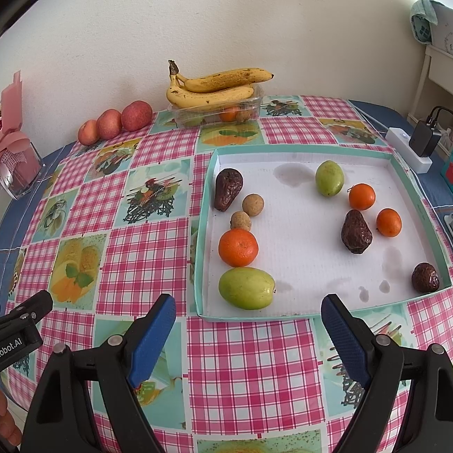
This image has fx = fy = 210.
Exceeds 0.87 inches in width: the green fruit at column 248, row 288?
yes
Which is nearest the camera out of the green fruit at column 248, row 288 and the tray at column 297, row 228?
the green fruit
